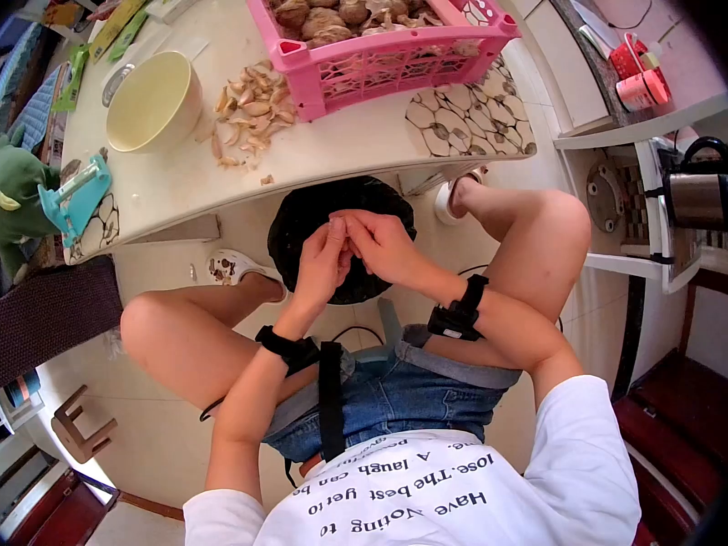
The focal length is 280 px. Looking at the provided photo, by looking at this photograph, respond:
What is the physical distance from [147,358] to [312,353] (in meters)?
0.224

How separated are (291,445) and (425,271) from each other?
307 millimetres

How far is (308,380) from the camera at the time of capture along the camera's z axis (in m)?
0.383

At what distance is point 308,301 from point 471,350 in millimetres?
231

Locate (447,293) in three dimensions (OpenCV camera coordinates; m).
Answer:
(0.094, 0.022, 0.305)

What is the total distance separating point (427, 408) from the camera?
13.28 inches

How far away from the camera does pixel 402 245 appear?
300 millimetres

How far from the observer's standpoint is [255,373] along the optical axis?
0.291m

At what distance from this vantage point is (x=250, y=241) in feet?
2.503

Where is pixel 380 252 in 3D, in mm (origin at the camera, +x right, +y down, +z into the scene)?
(18, -22, 302)

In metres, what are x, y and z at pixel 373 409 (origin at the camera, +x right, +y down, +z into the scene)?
(0.015, 0.180, 0.338)

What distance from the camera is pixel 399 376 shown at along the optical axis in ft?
1.356

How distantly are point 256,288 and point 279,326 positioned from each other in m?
0.319

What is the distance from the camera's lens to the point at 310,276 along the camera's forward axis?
31.3 cm

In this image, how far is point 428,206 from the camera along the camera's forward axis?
73.8cm

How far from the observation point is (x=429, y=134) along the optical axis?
0.263 m
